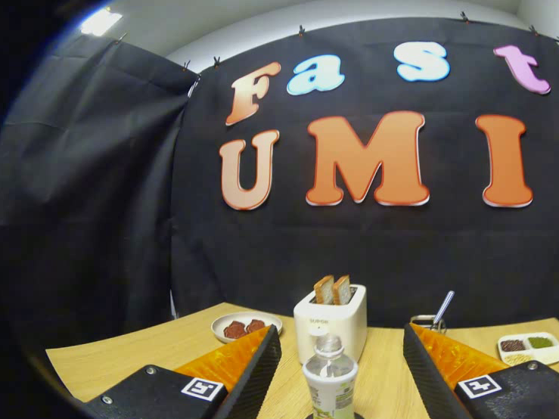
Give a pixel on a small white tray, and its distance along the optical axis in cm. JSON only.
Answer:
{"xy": [530, 348], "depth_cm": 20.5}

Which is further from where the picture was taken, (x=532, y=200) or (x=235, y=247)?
(x=235, y=247)

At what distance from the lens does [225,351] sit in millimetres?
110

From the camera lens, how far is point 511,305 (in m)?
0.36

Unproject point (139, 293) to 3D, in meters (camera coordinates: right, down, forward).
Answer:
(-0.617, 0.373, 0.868)

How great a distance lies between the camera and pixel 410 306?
1.636 feet

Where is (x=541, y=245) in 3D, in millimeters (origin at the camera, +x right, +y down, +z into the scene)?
(613, 86, 333)

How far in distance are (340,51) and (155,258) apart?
1.16m

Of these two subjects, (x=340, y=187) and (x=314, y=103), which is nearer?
(x=340, y=187)

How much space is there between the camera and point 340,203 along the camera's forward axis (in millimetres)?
610

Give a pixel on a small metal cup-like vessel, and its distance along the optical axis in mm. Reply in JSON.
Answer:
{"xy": [425, 319], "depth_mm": 429}

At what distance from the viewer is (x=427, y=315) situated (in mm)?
473

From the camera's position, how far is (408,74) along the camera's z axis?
549 mm

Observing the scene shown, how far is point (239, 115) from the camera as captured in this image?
0.88m

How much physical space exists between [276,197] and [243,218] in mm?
154

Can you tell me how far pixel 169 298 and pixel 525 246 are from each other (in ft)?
4.23

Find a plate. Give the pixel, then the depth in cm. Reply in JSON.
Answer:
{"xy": [245, 326], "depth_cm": 52.1}

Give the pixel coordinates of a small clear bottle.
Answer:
(330, 392)

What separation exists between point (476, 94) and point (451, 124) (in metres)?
0.15

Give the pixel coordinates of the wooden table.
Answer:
(101,365)

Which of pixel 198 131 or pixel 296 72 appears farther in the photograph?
pixel 198 131

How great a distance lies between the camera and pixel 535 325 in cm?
28.6

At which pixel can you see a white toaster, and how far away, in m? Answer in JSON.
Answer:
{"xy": [330, 324], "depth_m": 0.374}
